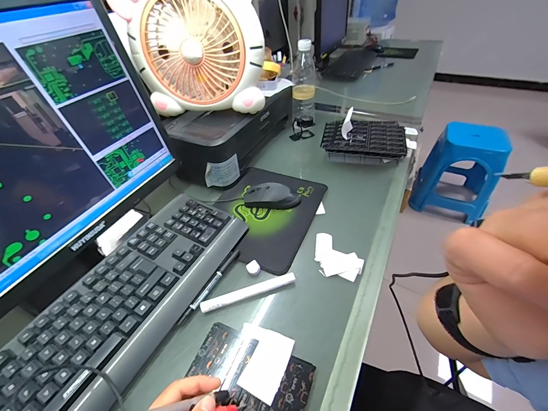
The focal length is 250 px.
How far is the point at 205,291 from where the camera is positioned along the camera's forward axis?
0.381 m

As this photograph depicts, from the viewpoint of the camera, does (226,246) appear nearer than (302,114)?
Yes

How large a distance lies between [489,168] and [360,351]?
1642mm

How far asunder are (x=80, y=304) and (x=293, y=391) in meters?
0.304

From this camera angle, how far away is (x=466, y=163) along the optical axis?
165.9cm

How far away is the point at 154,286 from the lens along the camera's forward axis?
1.198 ft

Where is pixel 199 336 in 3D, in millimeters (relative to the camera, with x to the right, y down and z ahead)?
(-102, 180, 343)

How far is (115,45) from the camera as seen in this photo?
0.389m

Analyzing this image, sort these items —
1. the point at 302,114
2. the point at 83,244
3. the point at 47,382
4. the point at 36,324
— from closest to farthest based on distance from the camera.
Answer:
1. the point at 47,382
2. the point at 36,324
3. the point at 83,244
4. the point at 302,114

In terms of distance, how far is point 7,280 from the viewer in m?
0.317

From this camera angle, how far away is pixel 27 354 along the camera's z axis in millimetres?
301

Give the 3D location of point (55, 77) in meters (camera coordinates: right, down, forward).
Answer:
(-0.288, -0.169, 0.329)

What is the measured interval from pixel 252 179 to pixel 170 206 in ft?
0.639

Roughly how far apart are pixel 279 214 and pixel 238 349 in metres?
0.253

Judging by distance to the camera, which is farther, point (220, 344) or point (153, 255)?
point (153, 255)

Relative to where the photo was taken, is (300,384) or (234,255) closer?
(300,384)

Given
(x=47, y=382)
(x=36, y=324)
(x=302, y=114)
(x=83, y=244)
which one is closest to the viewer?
(x=47, y=382)

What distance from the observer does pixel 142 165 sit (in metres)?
0.456

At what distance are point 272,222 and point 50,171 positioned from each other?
68.2 cm

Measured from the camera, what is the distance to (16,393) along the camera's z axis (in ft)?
0.900

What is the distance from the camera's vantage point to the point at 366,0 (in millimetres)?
1658

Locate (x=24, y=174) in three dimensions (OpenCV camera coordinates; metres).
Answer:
(-0.668, -0.083, 0.670)

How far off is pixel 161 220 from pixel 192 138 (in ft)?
0.579
